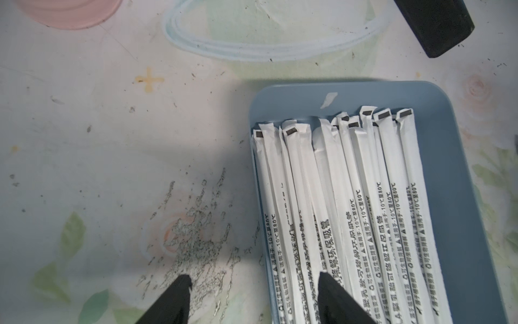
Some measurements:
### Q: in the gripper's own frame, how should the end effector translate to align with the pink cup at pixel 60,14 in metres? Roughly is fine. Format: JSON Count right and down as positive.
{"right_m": -0.16, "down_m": -0.13}

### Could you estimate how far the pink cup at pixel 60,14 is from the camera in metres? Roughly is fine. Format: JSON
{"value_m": 0.15}

